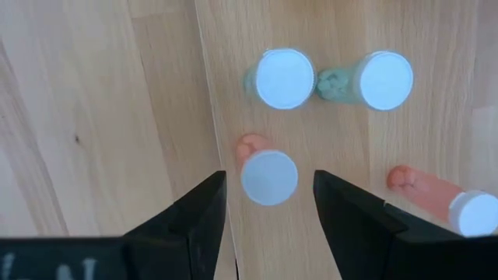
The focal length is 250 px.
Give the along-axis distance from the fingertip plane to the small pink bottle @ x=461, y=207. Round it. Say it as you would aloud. Two centimetres.
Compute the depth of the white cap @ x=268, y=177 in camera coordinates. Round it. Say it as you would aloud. Eleven centimetres.
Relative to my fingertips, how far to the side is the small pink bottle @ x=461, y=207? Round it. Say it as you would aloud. Ten centimetres to the right.
